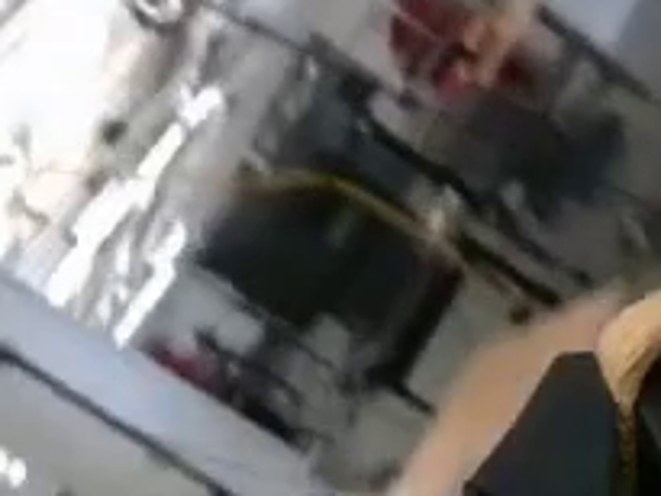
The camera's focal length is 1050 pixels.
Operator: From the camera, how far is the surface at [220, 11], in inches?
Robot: around 170.8 inches
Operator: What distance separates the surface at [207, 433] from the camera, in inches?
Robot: around 148.7 inches
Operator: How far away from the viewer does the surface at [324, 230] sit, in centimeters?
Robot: around 298.3 centimeters
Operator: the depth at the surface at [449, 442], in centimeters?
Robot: around 230.8 centimeters
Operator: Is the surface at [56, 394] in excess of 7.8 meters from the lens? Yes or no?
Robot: no
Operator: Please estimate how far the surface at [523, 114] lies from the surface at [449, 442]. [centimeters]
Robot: around 222.6 centimeters
